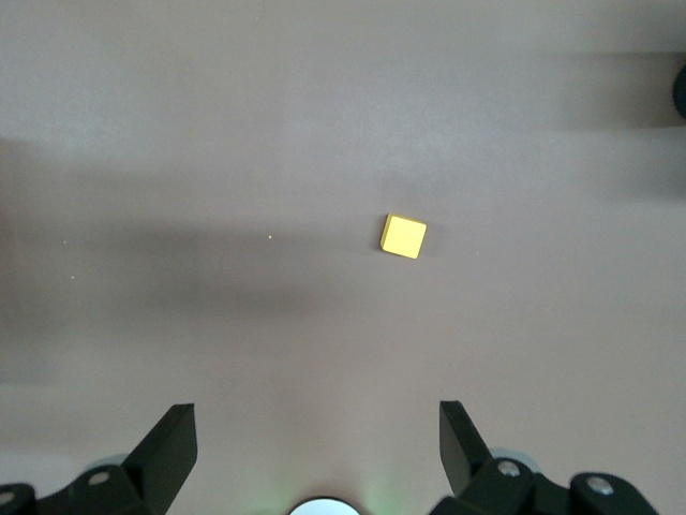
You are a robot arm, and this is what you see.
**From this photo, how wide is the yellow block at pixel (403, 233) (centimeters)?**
approx. 5.4 cm

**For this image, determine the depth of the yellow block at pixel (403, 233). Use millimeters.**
approx. 577 mm

